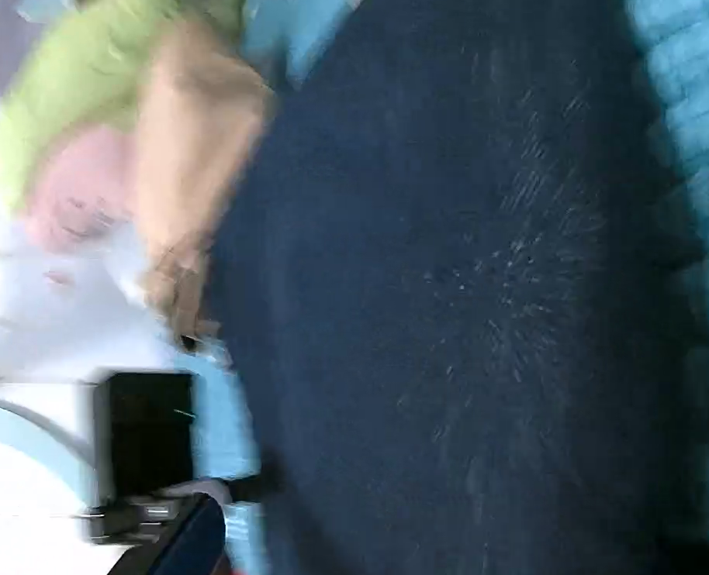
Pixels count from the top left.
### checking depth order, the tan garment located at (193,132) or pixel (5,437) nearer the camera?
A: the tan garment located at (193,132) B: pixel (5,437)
A

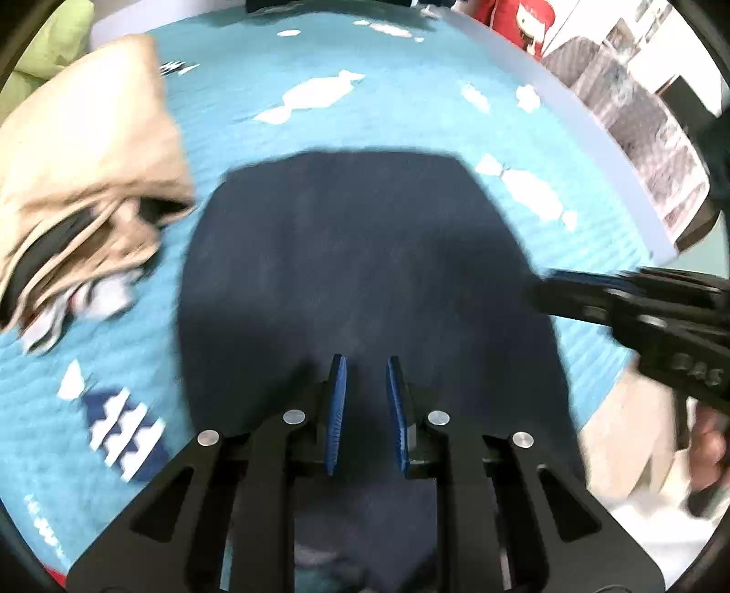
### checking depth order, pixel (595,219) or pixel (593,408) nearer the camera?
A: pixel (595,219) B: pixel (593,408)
B

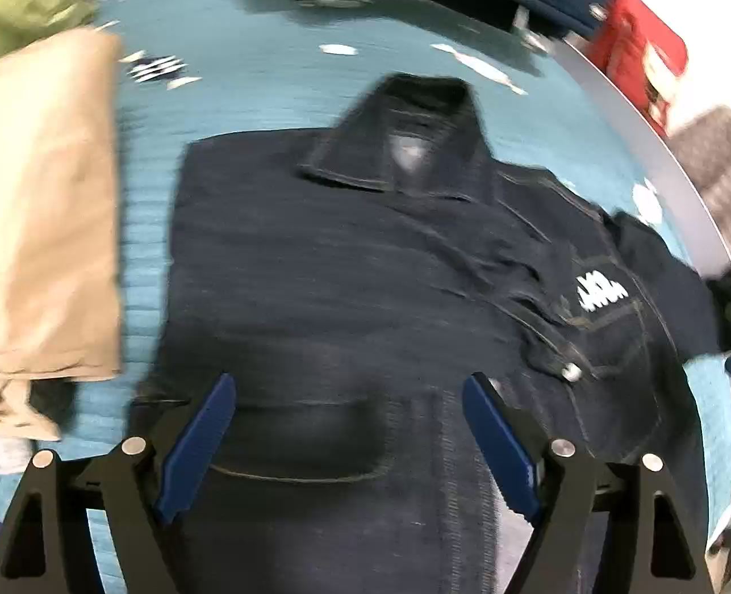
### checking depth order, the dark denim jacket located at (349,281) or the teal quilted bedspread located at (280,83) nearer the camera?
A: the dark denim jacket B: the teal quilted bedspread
A

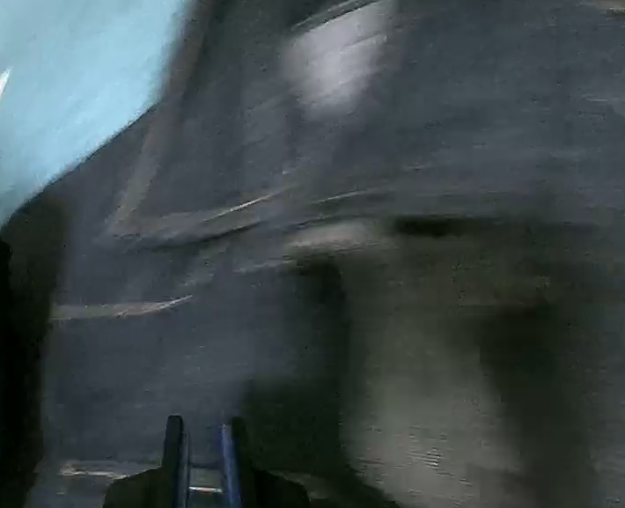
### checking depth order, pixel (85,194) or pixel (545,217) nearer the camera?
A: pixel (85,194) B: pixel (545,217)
B

